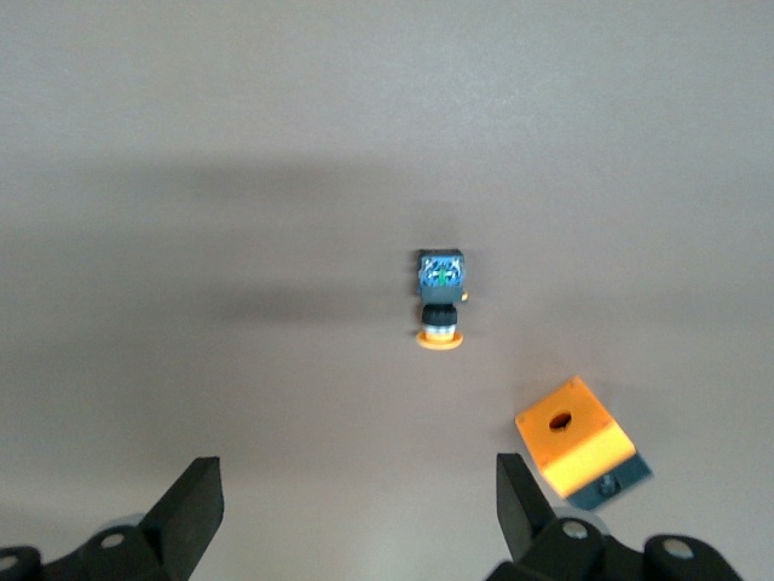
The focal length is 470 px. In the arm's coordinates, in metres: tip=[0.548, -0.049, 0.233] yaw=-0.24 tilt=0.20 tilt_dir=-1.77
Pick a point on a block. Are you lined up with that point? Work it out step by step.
Block: at (575, 437)
Going straight down, the gripper lands at: (371, 276)
Offset right in the image ≈ 0.161 m
Offset up in the image ≈ -0.119 m
Image right, in the arm's axes = (cos(yaw), sin(yaw)) = (cos(-0.24), sin(-0.24)) = (0.971, -0.238)
Image up, in the arm's axes = (-sin(yaw), cos(yaw)) = (0.238, 0.971)
Move = offset right * image right + offset up * image up = 0.161 * (0.971, -0.238) + (-0.119) * (0.238, 0.971) = (0.128, -0.154) m
Goal = tip + move = (0.548, -0.049) + (0.128, -0.154) = (0.676, -0.203) m
Length of the move = sqrt(0.128^2 + (-0.154)^2) = 0.200 m
Lined up (within 0.02 m)? 0.200 >= 0.02, so no
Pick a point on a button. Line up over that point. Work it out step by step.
Button: at (442, 297)
Going straight down, the gripper lands at: (371, 276)
Offset right in the image ≈ 0.056 m
Offset up in the image ≈ -0.011 m
Image right, in the arm's axes = (cos(yaw), sin(yaw)) = (cos(-0.24), sin(-0.24)) = (0.971, -0.238)
Image up, in the arm's axes = (-sin(yaw), cos(yaw)) = (0.238, 0.971)
Move = offset right * image right + offset up * image up = 0.056 * (0.971, -0.238) + (-0.011) * (0.238, 0.971) = (0.052, -0.024) m
Goal = tip + move = (0.548, -0.049) + (0.052, -0.024) = (0.600, -0.073) m
Length of the move = sqrt(0.052^2 + (-0.024)^2) = 0.057 m
Lined up before the move (within 0.02 m)? 0.057 >= 0.02, so no
